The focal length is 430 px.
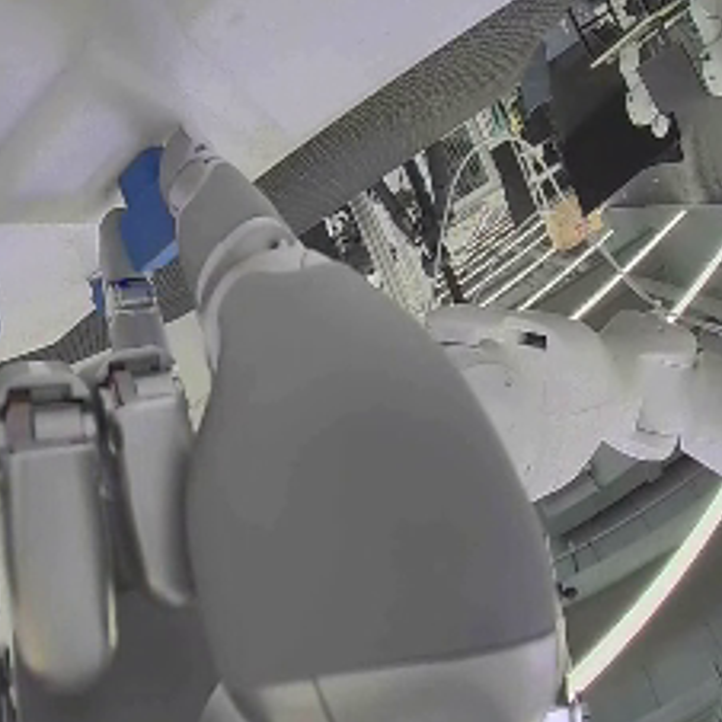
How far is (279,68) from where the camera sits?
0.410 ft

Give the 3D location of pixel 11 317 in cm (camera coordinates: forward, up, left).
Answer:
(16.4, 1.5, 17.0)

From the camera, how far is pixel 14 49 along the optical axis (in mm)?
52

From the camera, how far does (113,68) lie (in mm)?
76

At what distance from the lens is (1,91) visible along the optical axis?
0.06 m

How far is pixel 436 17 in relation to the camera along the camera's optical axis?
0.509 ft

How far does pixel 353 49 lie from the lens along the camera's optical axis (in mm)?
144

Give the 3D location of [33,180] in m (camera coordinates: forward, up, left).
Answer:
(0.088, 0.039, 0.086)

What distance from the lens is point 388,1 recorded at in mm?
123

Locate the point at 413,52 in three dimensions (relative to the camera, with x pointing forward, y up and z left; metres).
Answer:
(0.180, 0.110, -0.029)

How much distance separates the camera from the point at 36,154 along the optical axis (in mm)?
81

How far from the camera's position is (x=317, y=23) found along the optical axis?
112 mm
